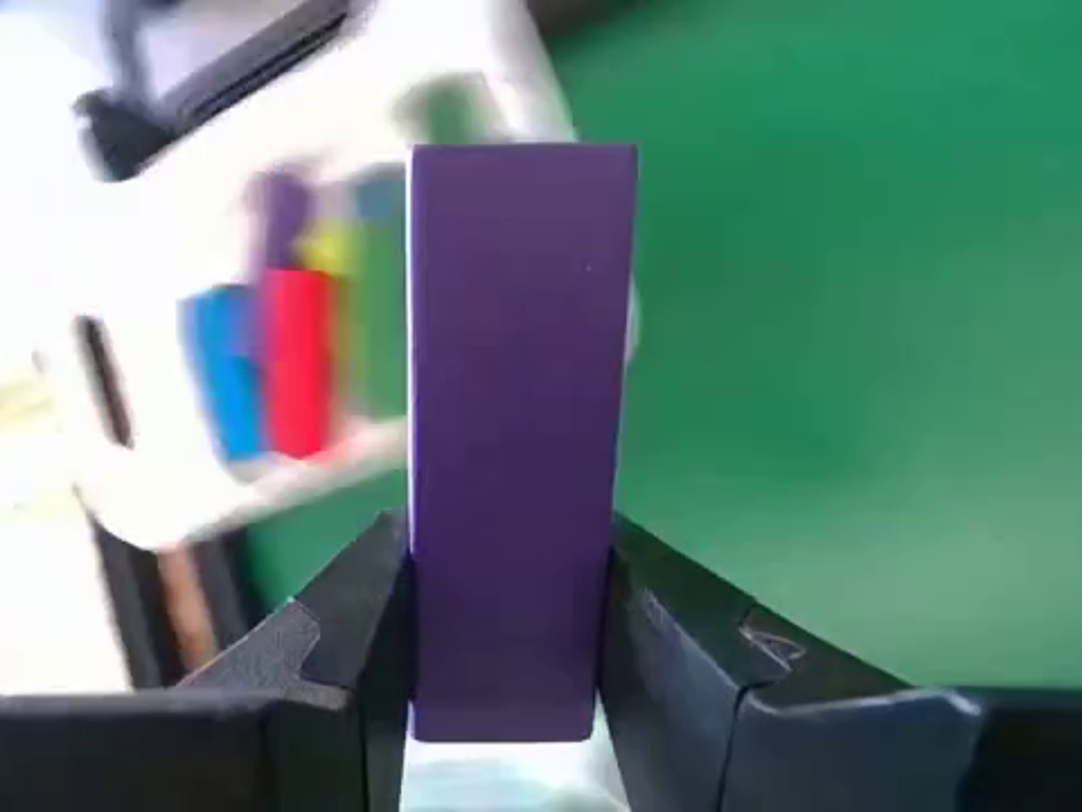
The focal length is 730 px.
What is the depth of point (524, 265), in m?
0.082
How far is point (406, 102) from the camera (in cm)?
30.1
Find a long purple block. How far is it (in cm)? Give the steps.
Pixel: (524, 386)
Opposite edges: (522, 145), (522, 740)
Span in the image = 740 - 145 = 595 px
Real span ≈ 7.5 cm
Distance from the camera = focal length · real span / span in the image = 730 · 7.5 / 595 = 9.2 cm
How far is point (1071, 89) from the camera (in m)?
0.222
